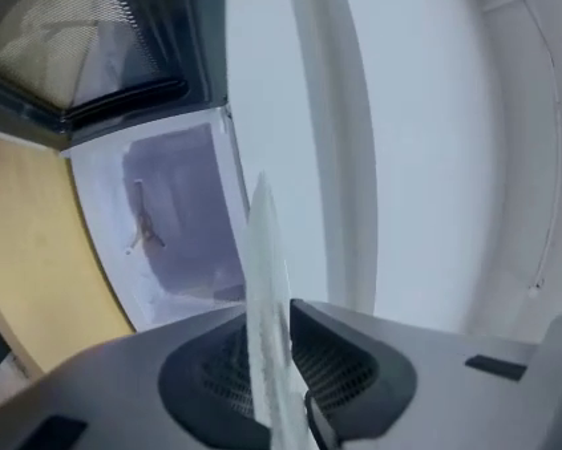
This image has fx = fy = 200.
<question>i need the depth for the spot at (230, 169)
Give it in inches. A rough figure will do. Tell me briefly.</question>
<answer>10 inches.</answer>
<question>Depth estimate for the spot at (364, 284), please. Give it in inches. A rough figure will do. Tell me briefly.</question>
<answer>Somewhere near 36 inches.</answer>
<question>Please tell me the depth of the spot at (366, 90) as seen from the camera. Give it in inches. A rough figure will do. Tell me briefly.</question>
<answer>Estimated at 23 inches.</answer>
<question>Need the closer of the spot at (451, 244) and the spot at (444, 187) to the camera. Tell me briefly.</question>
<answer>The closer one is the spot at (444, 187).</answer>
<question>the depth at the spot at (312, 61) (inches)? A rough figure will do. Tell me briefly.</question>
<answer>That's 26 inches.</answer>
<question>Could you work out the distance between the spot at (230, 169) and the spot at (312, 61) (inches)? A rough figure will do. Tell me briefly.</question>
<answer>Close to 29 inches.</answer>
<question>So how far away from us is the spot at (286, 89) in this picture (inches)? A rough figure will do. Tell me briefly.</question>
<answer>It's roughly 26 inches from the lens.</answer>
